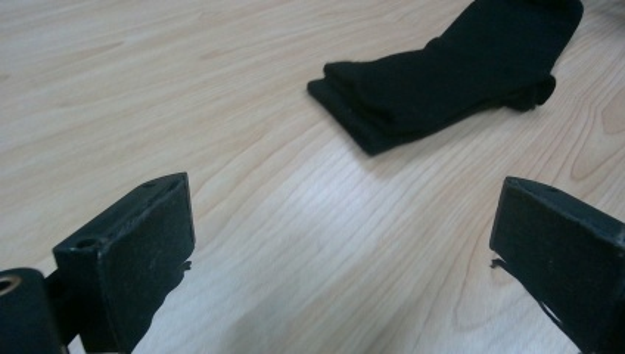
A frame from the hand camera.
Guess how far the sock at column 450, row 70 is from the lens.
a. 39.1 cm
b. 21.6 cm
b. 21.6 cm
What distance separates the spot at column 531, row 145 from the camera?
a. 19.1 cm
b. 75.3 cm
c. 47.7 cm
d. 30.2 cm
a. 19.1 cm
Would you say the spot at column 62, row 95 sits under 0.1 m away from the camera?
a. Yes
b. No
b. No
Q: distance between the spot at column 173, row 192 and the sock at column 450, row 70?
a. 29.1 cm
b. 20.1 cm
b. 20.1 cm
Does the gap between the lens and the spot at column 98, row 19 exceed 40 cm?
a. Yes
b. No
b. No
